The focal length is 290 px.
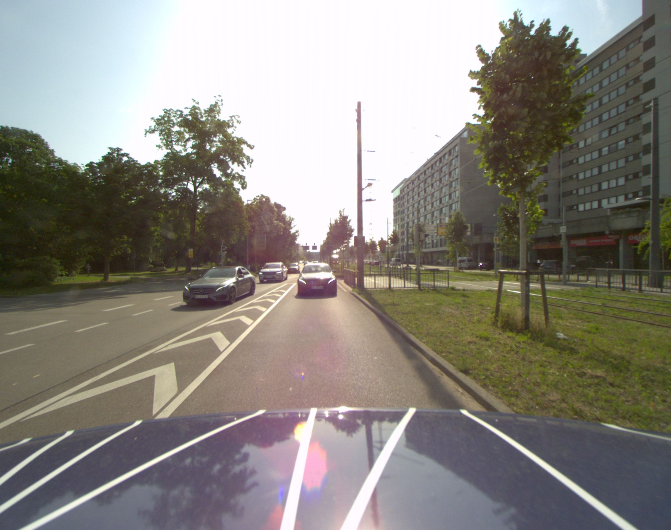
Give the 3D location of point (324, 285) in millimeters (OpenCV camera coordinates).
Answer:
(-582, 939, 13405)

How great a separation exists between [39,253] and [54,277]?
466cm

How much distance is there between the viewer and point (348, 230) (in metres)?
32.0

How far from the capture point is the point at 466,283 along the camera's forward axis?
19281 mm

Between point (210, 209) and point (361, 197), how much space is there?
59.9ft

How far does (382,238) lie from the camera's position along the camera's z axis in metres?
63.3

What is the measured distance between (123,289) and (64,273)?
28.8ft

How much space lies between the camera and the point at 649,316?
8.92 m

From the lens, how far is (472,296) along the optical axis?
12985 mm

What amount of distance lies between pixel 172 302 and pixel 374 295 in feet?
29.1

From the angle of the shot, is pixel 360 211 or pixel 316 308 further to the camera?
pixel 360 211

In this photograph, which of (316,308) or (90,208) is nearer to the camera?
(316,308)

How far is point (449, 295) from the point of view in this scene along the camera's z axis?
13.2 meters

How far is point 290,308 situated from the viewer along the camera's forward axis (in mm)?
10522

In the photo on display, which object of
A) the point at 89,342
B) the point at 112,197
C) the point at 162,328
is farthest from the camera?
the point at 112,197

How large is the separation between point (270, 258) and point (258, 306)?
149ft

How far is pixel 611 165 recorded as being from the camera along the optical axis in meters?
51.0

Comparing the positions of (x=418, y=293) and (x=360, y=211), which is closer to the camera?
(x=418, y=293)

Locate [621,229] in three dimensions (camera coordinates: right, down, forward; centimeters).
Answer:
(3230, -403, 3591)

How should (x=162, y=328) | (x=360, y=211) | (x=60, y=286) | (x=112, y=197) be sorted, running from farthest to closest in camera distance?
(x=112, y=197) > (x=60, y=286) > (x=360, y=211) > (x=162, y=328)

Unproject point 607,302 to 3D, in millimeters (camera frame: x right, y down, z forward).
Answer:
(9701, 1353, 11304)

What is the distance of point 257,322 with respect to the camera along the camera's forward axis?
801 cm

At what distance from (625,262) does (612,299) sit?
107ft
